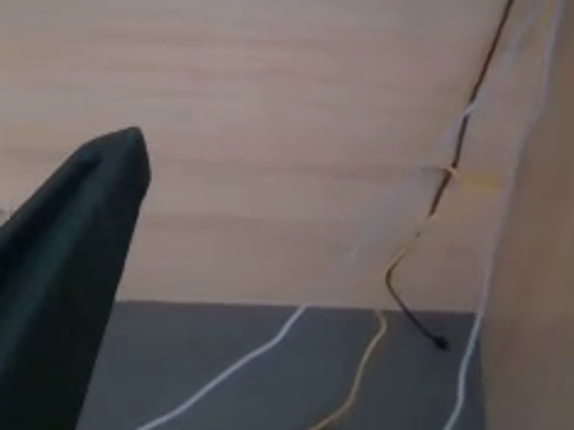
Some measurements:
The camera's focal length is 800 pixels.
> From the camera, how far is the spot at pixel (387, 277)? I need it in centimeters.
Maybe 119.5 centimeters.
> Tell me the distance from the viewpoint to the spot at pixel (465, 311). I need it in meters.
Approximately 1.229 meters.
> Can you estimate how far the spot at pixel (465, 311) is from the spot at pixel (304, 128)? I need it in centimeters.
Straight line: 43.7 centimeters.
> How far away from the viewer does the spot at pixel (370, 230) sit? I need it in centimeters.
That's 111.7 centimeters.
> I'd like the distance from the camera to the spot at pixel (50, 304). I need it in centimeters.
It's about 9.7 centimeters away.
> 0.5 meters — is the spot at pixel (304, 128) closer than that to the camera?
No.
